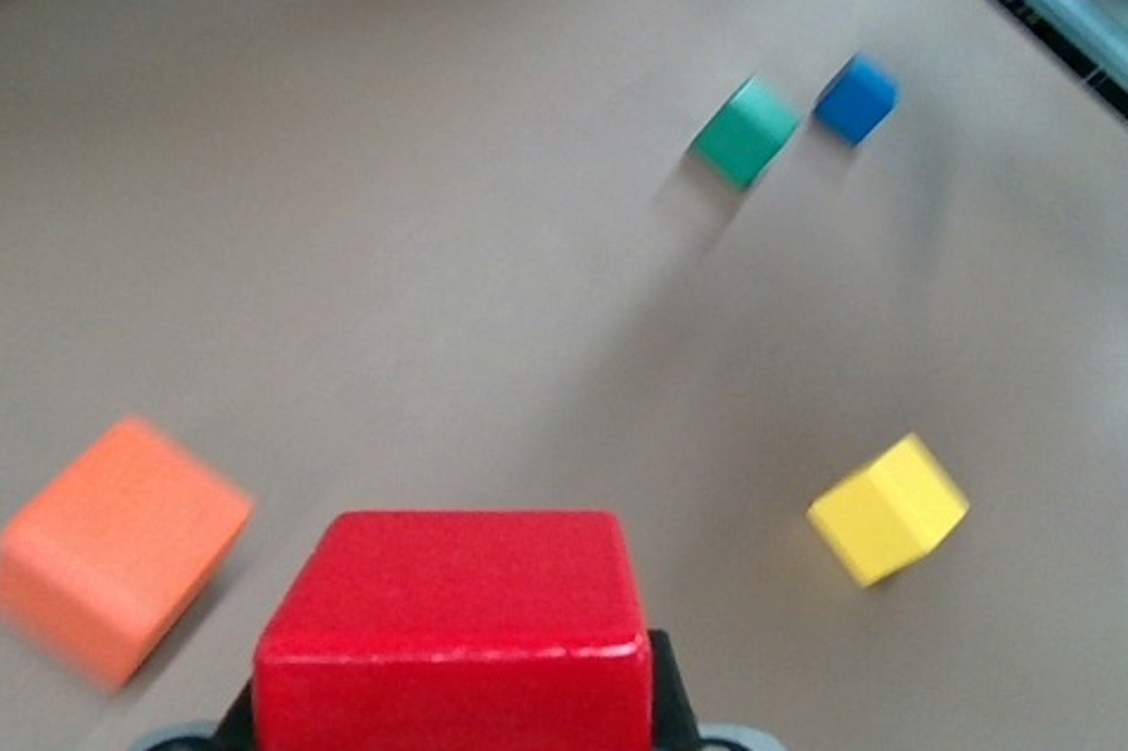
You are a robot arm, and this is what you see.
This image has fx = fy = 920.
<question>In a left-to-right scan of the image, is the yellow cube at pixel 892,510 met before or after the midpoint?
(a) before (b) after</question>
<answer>(b) after</answer>
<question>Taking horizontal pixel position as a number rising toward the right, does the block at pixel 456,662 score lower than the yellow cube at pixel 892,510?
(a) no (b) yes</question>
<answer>(b) yes</answer>
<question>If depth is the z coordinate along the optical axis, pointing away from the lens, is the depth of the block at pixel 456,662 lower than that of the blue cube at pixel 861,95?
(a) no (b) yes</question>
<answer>(b) yes</answer>
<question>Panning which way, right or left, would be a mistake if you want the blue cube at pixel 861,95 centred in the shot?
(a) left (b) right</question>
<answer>(a) left</answer>
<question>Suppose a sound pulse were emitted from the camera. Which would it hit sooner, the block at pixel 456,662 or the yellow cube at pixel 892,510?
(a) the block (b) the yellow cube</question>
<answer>(a) the block</answer>
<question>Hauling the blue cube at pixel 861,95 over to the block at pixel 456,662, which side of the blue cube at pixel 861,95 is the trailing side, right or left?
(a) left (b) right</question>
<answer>(b) right</answer>
